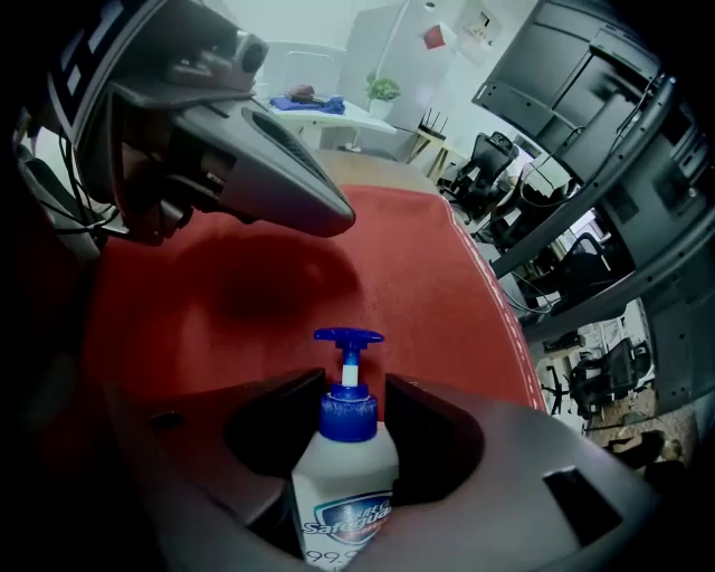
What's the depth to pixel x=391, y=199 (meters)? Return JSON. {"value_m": 0.250}
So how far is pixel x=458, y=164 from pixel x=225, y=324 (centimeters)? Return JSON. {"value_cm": 308.1}
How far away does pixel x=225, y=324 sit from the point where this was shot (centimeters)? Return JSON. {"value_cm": 13.1}
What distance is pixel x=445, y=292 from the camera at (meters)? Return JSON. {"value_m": 0.201}
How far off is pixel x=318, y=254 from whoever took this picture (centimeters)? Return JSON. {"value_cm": 18.6}
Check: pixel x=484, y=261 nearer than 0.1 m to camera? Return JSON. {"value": false}
